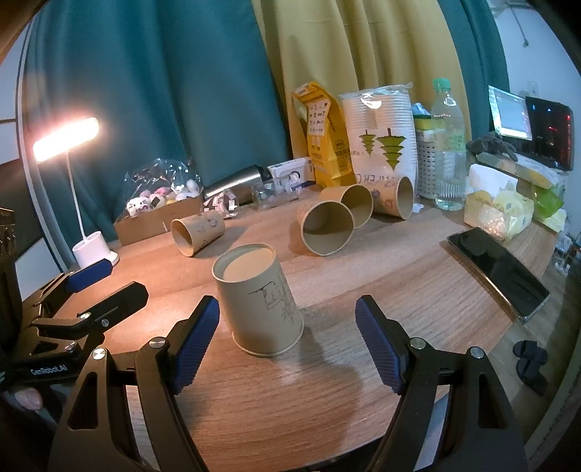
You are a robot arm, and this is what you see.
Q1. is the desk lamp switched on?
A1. Yes, it's lit.

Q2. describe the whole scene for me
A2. A wood-grain table has several brown paper cups on it, one standing upside down between black gripper fingers and others lying on their sides. Behind them are a lit lamp, a bag of small plush toys, a yellow bag, a stack of white cups and a clear bottle, with teal and yellow curtains at the back. A black phone-like slab lies near the right edge of the table, and parts of another black robot arm show on the left.

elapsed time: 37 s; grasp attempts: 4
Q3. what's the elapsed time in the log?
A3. The elapsed time is 37 s.

Q4. What's farther from the viewpoint: pixel (154,103) or the wooden table @ (363,287)?
A4. Pixel (154,103).

Q5. Estimate how far from the lens the tan paper cup @ (260,301) is.
A5. About 160mm.

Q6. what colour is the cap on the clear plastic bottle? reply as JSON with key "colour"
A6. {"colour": "green"}

Q7. Compute the depth of pixel (317,158) in camera coordinates.
A7. About 517mm.

Q8. Which has the larger distance to the camera, pixel (200,134) or pixel (199,256)?
A8. Pixel (200,134).

